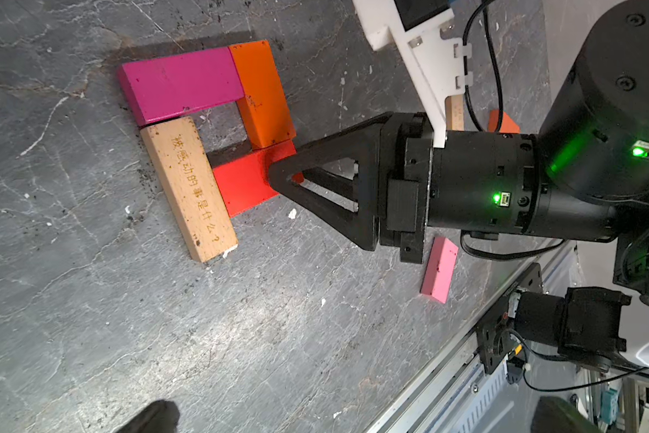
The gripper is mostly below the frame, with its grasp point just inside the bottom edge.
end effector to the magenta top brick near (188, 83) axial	5.9 inches
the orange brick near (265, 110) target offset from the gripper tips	2.3 inches left, 1.5 inches up, 7.0 inches forward
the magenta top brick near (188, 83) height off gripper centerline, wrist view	2.3 inches up
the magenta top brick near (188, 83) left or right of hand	Left
